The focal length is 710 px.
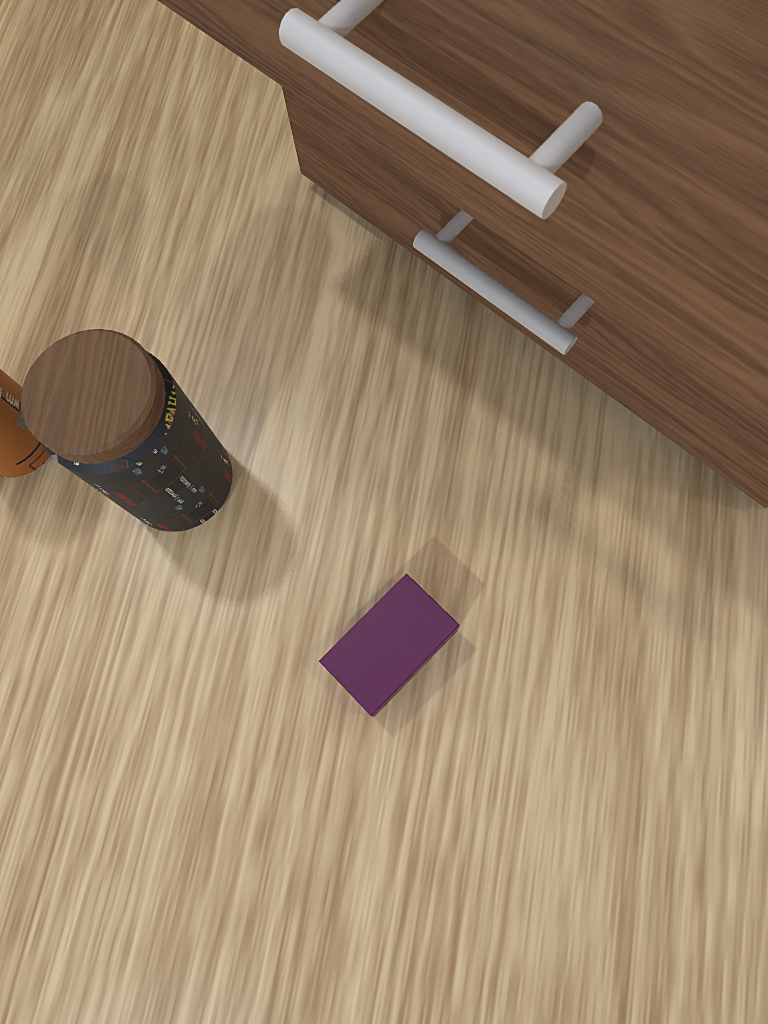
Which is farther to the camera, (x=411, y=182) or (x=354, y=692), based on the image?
(x=411, y=182)

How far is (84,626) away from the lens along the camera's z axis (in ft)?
1.38

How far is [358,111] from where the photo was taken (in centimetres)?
28.2

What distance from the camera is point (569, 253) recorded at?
25.9 cm

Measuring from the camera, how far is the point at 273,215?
1.628 feet

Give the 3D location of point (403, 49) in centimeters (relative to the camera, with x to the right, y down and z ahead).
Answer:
(0.7, -15.4, 23.8)

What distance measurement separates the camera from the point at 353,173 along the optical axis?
44.2 cm

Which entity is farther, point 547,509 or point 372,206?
point 372,206

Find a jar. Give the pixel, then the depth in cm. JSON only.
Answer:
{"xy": [126, 429], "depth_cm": 31.2}

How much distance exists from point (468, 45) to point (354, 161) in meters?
0.23

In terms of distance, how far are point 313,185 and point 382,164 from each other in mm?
106

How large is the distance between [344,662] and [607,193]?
0.26m

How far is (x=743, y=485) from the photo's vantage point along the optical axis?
406mm

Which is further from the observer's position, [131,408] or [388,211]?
[388,211]

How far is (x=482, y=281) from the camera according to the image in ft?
1.21

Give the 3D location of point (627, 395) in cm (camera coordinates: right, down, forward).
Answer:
(14.3, -6.8, 41.8)

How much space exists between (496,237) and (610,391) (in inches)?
4.50

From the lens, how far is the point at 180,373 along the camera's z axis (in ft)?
1.53
